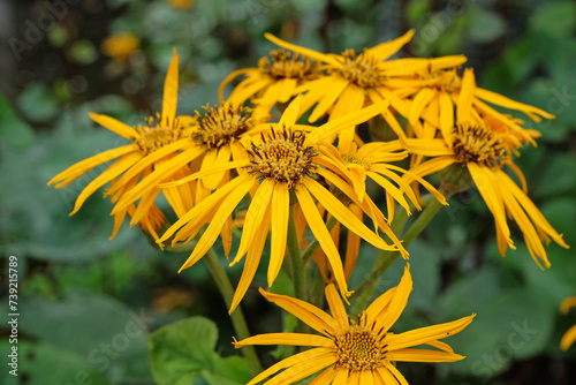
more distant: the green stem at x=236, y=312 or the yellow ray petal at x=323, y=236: the green stem
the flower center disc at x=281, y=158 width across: 20mm
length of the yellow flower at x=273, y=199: 81mm
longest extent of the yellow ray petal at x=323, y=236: 35mm
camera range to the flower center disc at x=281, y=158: 244mm
